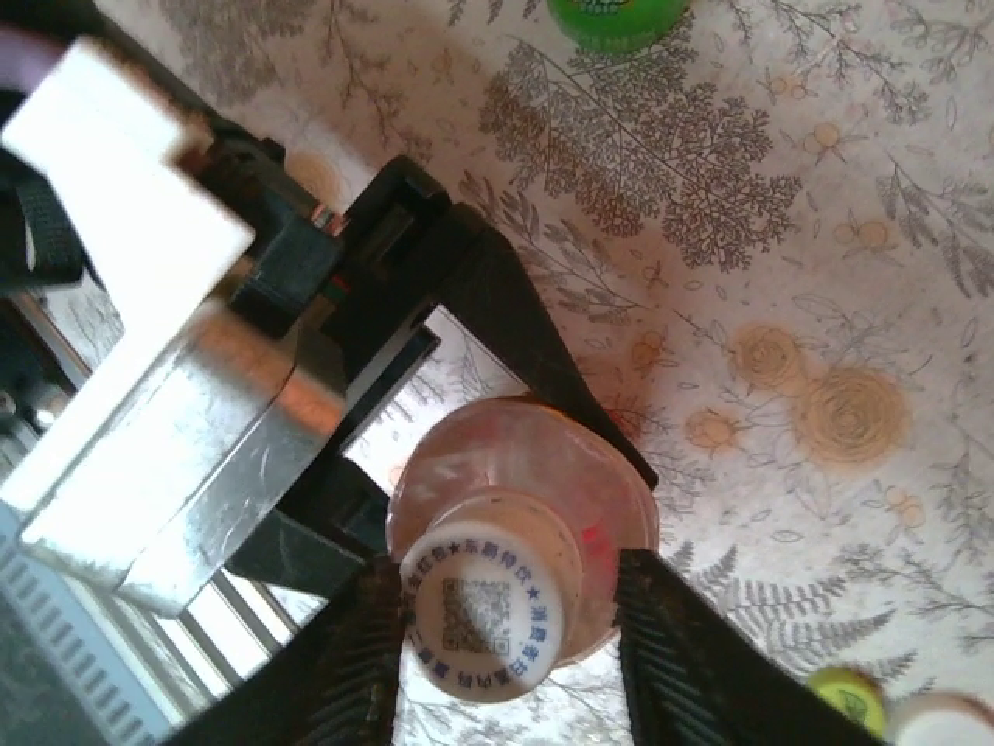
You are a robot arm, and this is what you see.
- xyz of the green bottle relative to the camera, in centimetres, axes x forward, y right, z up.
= (25.1, 4.9, 14.7)
